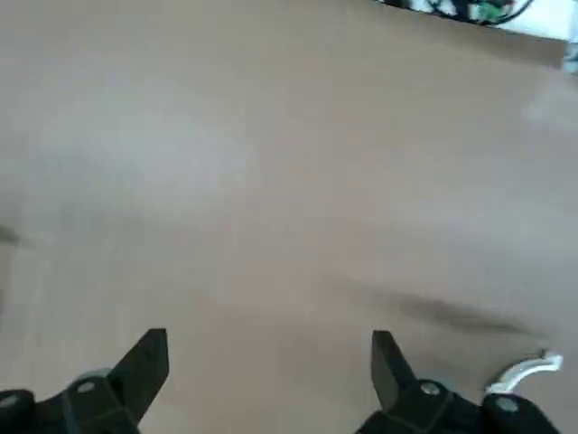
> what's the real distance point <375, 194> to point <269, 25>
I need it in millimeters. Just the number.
288
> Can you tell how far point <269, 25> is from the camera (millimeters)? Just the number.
502
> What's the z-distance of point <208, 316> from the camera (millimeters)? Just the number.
537
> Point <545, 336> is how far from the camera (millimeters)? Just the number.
506
